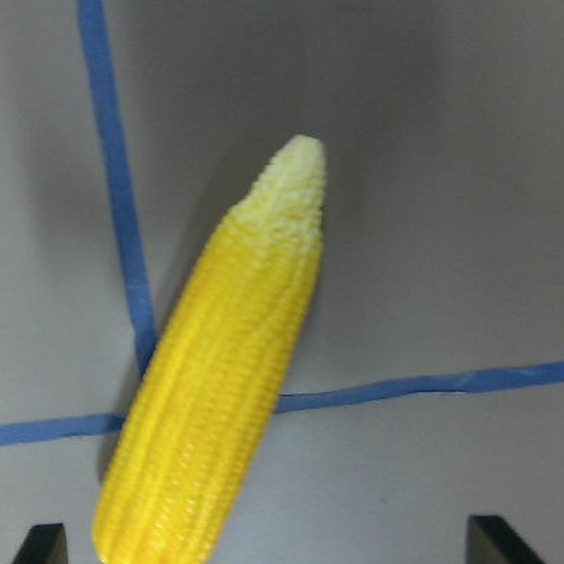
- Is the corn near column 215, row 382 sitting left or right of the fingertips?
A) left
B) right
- A
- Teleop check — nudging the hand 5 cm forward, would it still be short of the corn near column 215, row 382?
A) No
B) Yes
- B
